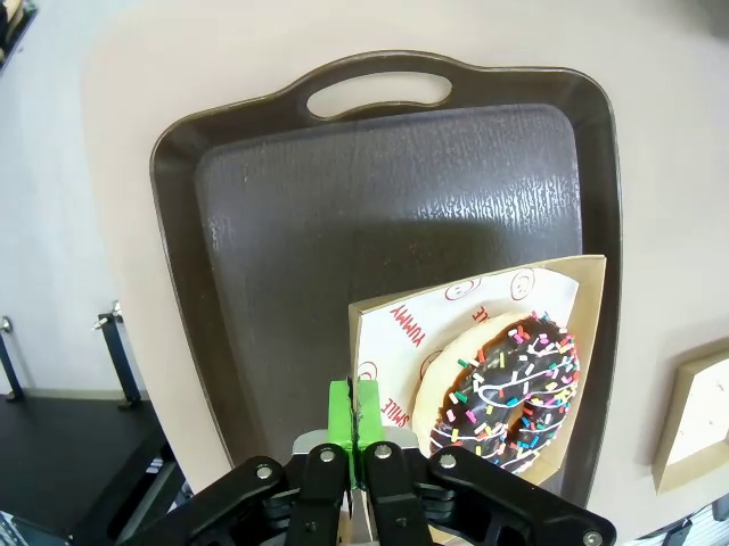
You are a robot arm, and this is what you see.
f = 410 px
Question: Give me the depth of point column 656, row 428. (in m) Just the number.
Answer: 0.298

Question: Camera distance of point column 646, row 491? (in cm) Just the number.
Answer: 32.0

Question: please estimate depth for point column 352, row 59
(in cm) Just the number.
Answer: 19.6

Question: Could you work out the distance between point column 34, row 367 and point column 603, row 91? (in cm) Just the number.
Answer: 185.3

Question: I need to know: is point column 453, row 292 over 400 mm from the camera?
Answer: no

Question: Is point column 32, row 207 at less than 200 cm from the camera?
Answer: yes

